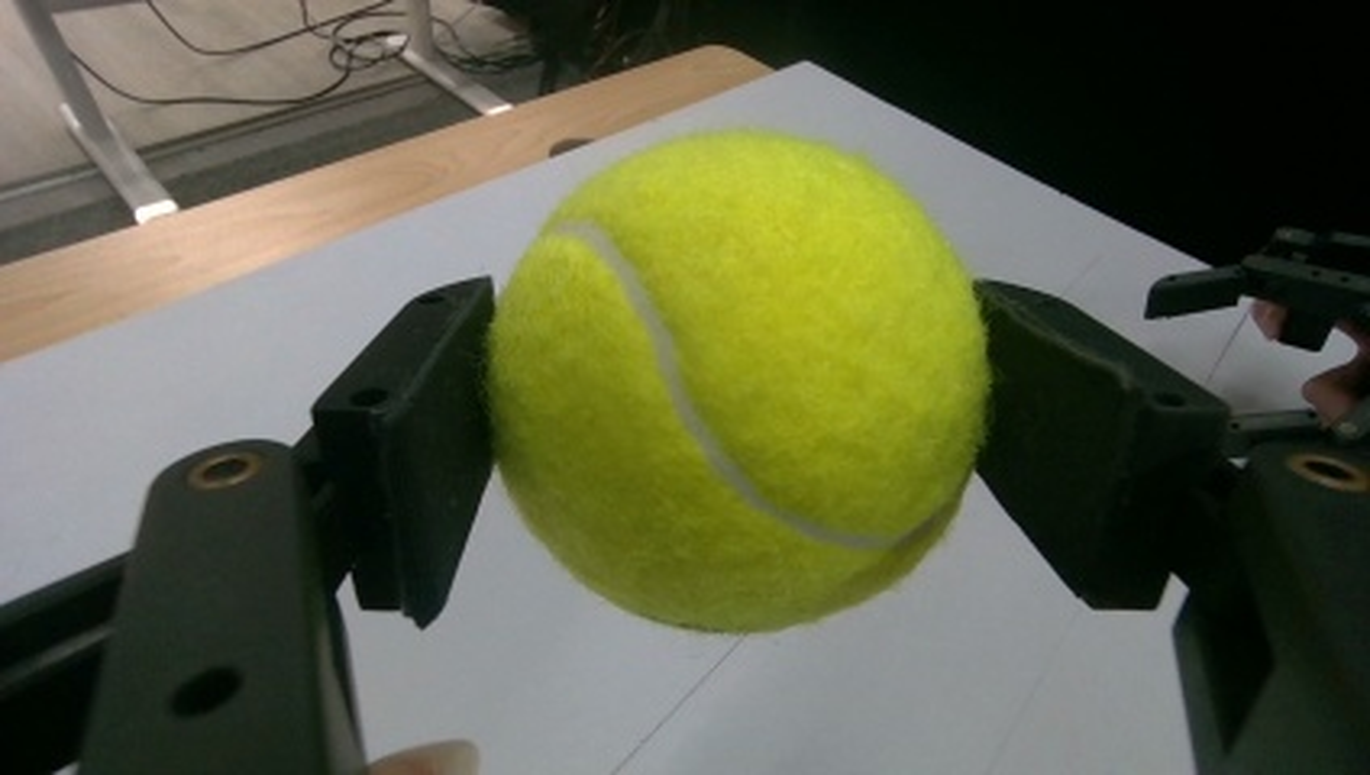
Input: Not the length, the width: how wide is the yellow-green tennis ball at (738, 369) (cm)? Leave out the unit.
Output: 6.7
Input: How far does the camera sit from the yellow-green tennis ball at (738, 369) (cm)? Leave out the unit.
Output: 7.8
